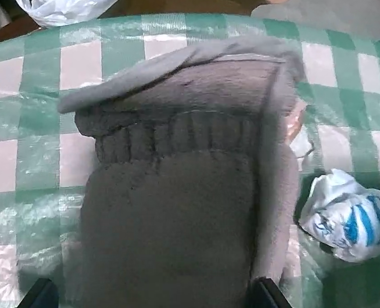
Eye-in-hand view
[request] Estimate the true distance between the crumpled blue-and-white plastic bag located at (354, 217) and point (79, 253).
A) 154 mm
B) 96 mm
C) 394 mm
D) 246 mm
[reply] A
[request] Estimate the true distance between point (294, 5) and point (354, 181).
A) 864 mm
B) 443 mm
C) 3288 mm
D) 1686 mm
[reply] A
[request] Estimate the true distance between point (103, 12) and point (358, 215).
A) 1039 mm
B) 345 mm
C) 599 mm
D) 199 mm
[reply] B
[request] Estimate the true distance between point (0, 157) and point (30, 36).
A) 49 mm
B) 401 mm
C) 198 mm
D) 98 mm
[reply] D
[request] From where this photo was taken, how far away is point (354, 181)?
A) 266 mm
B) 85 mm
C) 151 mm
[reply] C
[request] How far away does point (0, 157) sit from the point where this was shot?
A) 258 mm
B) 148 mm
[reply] B
